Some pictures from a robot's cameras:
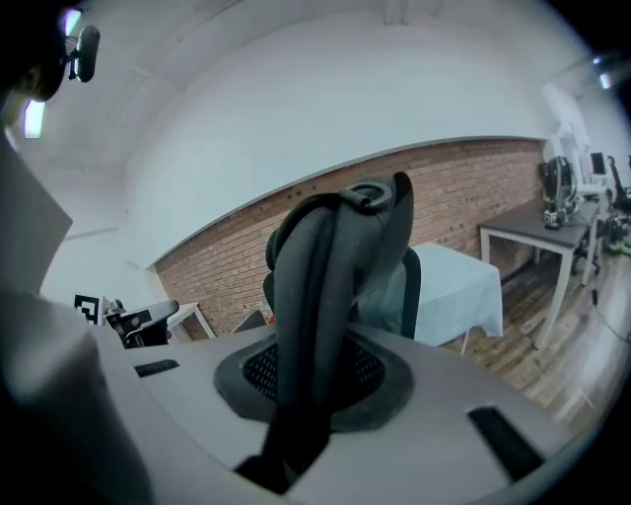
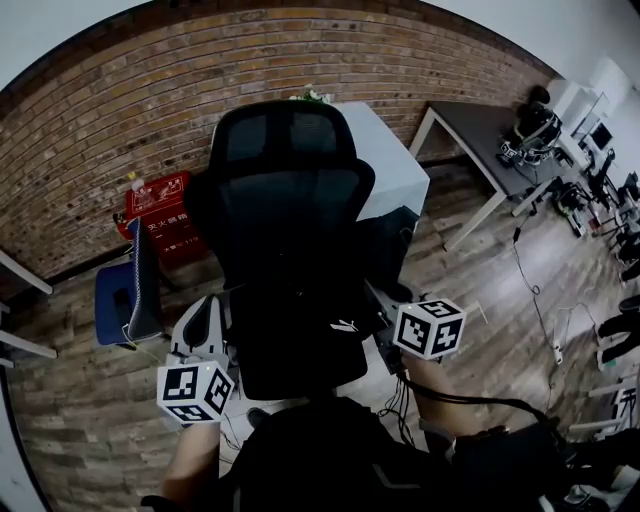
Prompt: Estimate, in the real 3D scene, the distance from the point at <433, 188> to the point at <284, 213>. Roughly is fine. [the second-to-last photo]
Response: approx. 1067 mm

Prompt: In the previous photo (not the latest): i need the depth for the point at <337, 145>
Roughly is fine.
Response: approx. 763 mm

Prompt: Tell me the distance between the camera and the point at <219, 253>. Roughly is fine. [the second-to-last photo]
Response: approx. 1228 mm

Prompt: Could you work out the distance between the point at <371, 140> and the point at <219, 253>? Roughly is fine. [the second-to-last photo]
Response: approx. 1470 mm

